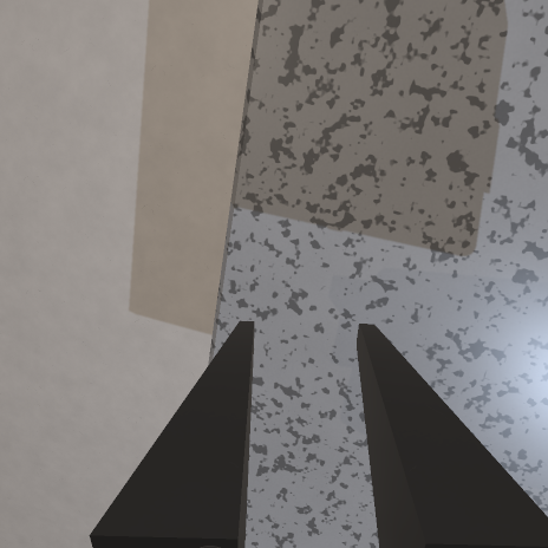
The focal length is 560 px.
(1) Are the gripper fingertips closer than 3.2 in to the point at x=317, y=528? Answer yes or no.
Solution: No.
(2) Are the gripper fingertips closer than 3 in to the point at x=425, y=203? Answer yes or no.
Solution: Yes.
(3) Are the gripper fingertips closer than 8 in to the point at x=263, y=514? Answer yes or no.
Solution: Yes.
